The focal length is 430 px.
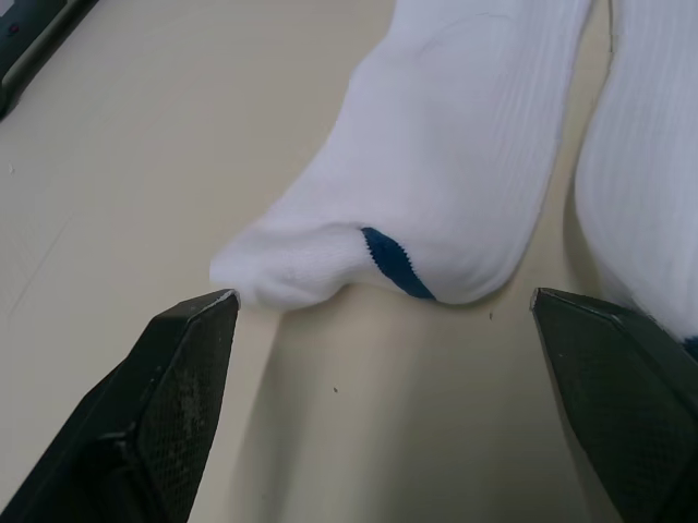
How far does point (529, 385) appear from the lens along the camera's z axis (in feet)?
0.317

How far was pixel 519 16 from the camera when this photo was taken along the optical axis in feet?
0.495

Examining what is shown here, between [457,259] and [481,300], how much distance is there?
1.2 cm

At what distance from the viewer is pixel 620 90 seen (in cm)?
11.9

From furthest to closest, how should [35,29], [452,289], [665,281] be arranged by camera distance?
1. [35,29]
2. [452,289]
3. [665,281]

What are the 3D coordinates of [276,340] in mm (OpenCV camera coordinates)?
(-22, 25, 134)

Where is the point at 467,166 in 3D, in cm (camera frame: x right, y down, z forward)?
(3.4, -2.7, 12.3)

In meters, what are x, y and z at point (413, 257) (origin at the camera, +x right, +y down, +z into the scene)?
(0.016, 0.000, 0.107)

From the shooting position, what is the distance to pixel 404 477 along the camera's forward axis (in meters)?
0.100

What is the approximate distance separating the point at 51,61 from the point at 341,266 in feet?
1.604

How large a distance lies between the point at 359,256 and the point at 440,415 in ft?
0.141

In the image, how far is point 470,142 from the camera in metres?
0.128

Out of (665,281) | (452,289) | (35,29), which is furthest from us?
(35,29)

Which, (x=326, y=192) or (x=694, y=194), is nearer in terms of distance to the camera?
(x=694, y=194)

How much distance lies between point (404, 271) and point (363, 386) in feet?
0.112

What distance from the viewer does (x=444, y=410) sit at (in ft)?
0.338

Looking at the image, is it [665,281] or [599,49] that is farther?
[599,49]

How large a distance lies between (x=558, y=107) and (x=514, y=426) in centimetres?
9.2

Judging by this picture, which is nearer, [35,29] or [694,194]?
[694,194]

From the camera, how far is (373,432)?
10.8 cm

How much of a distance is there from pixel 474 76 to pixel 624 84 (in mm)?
44

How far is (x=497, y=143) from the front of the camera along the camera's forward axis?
0.125 metres

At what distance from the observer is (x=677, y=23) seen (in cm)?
12.1
